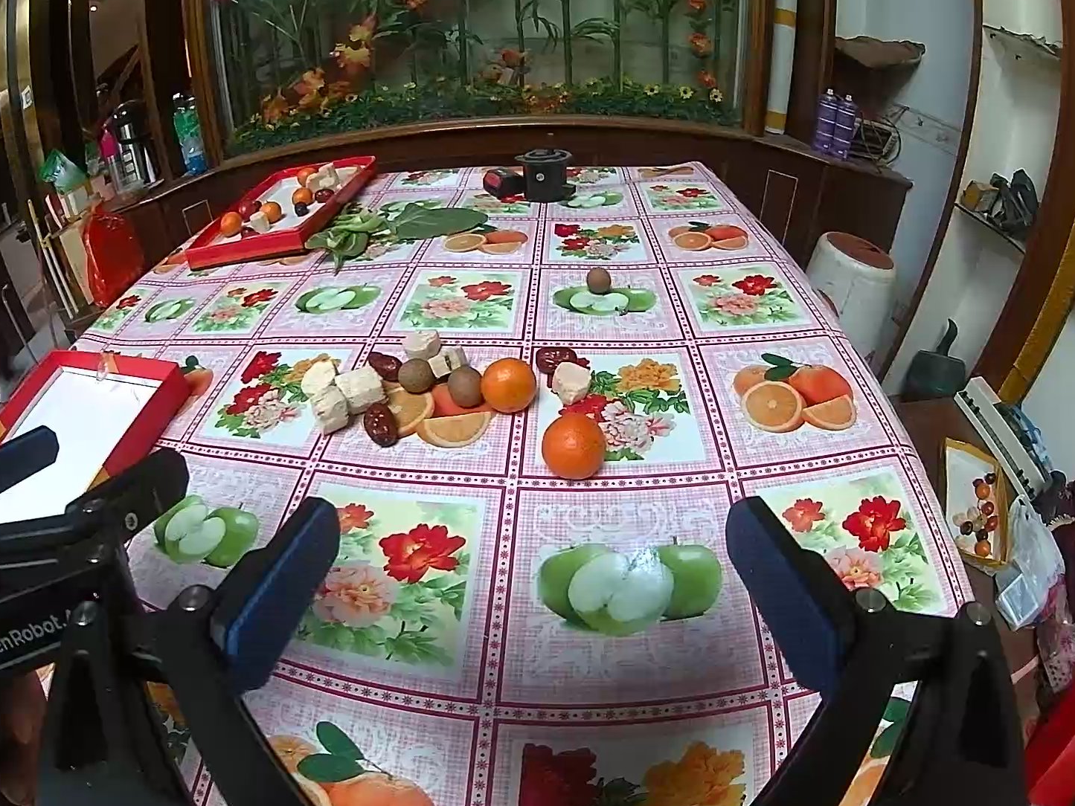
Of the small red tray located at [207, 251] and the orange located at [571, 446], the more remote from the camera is the small red tray.
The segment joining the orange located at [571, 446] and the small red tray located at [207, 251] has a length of 494 mm.
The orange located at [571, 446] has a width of 31 mm.
